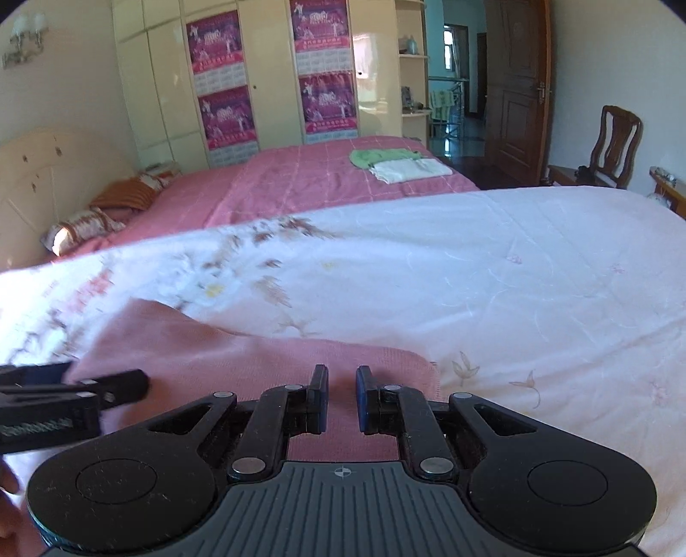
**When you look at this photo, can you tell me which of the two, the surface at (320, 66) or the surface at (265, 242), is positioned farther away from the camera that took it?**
The surface at (320, 66)

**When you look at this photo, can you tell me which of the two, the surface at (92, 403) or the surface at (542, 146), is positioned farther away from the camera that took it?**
The surface at (542, 146)

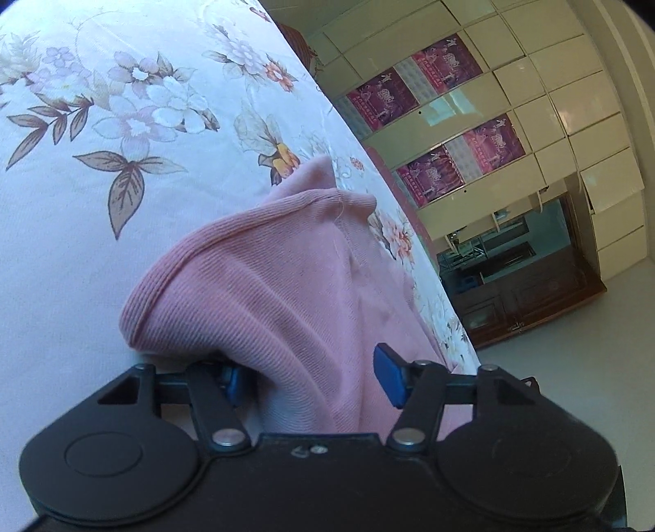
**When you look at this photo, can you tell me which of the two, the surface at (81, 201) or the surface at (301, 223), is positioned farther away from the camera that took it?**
The surface at (301, 223)

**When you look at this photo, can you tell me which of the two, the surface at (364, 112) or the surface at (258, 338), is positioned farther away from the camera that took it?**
The surface at (364, 112)

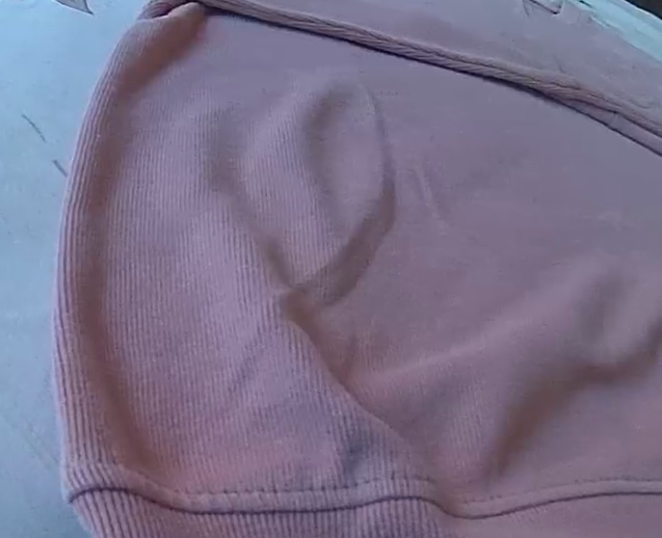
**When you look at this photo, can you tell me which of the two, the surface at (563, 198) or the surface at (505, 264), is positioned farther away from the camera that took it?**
The surface at (563, 198)

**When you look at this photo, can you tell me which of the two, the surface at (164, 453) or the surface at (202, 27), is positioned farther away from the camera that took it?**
The surface at (202, 27)

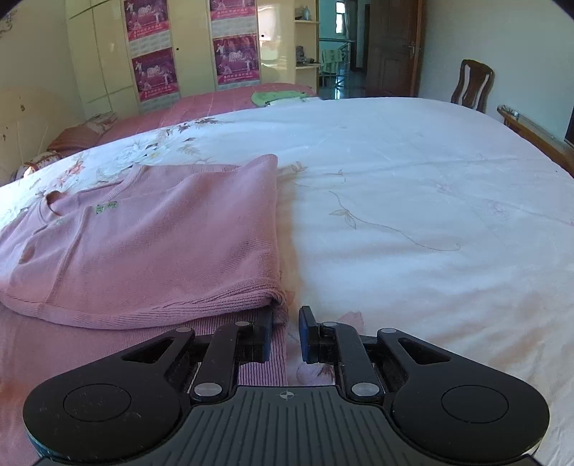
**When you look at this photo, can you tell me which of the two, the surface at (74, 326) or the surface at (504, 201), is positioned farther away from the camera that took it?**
The surface at (504, 201)

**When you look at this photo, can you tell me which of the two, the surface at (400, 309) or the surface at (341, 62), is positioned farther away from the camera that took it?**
The surface at (341, 62)

